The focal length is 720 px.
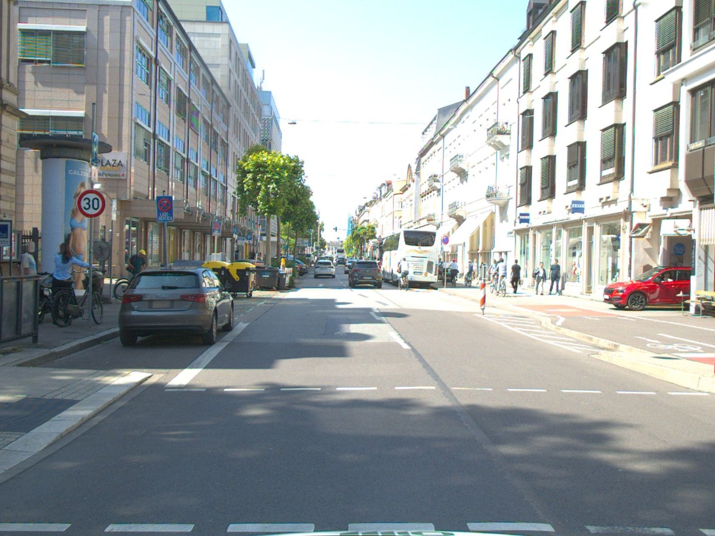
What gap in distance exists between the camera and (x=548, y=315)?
24.0 m

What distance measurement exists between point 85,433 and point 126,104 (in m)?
35.7

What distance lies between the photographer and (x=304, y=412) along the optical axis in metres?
7.54

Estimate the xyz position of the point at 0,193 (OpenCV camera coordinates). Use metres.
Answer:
(-13.69, -2.73, 27.66)

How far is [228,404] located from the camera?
7988 millimetres

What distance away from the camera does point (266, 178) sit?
3967cm

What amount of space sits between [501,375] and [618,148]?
2602 centimetres

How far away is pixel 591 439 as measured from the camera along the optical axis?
644cm

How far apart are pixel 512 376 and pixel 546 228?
102 ft

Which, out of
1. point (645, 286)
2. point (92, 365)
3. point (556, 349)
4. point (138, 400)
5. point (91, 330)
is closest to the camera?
point (138, 400)

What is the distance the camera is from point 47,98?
39.2m

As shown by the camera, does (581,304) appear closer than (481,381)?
No

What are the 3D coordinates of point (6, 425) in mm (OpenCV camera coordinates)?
(-3201, 1374, 6595)

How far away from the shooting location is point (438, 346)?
13.5 meters

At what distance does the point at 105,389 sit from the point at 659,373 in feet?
26.0

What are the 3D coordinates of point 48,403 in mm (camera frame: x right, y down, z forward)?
(-3257, 1359, 7609)

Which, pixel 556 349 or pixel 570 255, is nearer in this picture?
pixel 556 349

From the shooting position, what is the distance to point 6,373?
9.42m

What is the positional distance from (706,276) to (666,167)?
13.8ft

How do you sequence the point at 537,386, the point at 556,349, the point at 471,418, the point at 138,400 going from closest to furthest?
the point at 471,418
the point at 138,400
the point at 537,386
the point at 556,349

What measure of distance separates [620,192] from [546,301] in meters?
5.39

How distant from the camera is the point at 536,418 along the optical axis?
285 inches

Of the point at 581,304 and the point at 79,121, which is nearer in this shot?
the point at 581,304
